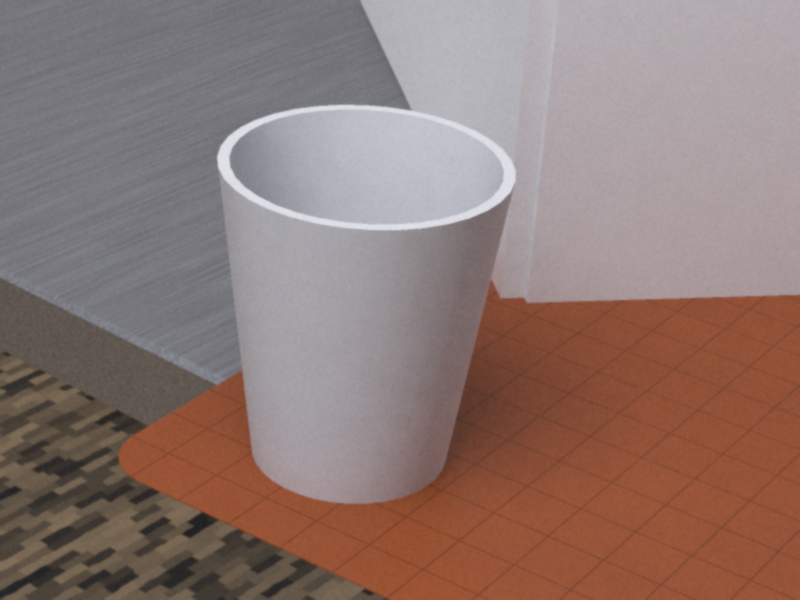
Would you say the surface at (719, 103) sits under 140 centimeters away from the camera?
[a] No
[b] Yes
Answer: [b] Yes
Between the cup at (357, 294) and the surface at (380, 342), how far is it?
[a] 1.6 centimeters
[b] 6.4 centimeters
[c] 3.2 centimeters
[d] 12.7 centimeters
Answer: [a] 1.6 centimeters
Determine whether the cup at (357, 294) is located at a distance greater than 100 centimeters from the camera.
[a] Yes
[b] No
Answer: [b] No
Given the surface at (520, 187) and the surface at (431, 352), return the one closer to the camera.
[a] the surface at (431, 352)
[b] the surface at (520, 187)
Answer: [a] the surface at (431, 352)
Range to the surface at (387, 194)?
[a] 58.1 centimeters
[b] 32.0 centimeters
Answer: [a] 58.1 centimeters
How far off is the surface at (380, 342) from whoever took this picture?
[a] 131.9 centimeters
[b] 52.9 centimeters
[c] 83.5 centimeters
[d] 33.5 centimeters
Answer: [b] 52.9 centimeters
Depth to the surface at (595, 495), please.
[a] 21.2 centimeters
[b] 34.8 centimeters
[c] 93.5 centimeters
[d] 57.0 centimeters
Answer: [d] 57.0 centimeters
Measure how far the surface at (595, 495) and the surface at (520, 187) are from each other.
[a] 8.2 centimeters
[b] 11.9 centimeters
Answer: [b] 11.9 centimeters
